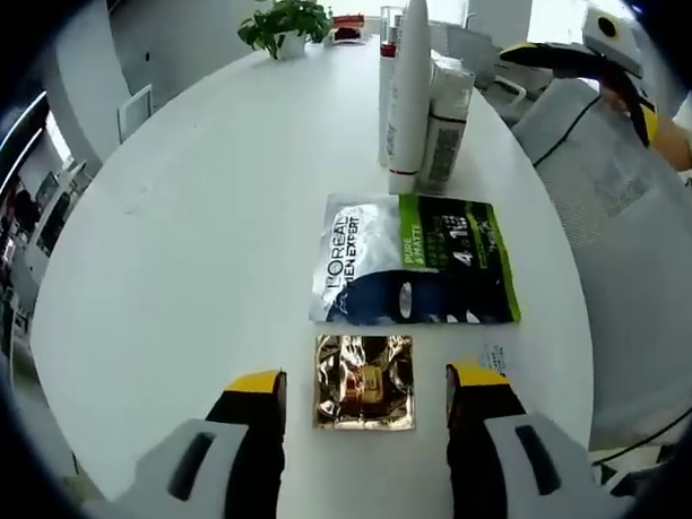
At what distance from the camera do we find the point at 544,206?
19.7 centimetres

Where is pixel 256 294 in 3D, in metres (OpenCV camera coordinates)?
(-0.068, 0.026, 0.171)

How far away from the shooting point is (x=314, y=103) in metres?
0.34

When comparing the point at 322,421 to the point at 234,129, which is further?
the point at 234,129

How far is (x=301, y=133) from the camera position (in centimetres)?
28.5

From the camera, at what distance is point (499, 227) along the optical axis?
186 mm

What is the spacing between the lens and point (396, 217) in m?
0.19

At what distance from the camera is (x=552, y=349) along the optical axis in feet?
0.41

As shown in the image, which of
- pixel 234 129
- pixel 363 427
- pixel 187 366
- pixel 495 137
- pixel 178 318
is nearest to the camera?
pixel 363 427

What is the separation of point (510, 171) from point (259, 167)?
304mm

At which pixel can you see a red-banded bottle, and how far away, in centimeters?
(446,130), 14.8 centimeters

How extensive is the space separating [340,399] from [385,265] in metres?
0.10

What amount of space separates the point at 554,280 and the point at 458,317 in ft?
0.37

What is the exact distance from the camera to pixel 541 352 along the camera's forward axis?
12.6cm

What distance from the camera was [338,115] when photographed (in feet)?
1.01

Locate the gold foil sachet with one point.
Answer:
(364, 381)

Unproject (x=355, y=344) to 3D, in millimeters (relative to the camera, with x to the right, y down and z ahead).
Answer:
(6, 55, 148)

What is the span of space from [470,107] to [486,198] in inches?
10.14

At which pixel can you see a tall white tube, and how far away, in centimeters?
[407, 96], 12.3 centimeters

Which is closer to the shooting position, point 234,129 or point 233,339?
point 233,339

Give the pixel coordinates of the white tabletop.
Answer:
(206, 249)
